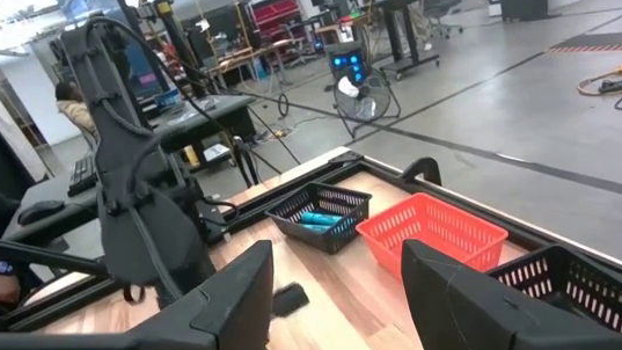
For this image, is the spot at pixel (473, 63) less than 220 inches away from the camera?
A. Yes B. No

A

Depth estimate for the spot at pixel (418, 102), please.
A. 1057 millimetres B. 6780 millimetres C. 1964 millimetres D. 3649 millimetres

D

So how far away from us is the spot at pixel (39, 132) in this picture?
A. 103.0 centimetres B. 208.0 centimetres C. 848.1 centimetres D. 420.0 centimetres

D

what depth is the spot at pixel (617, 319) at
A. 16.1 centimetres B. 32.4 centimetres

B

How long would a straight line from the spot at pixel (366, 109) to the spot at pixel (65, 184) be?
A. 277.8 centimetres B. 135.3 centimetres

A

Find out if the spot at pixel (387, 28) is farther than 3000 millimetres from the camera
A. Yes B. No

A

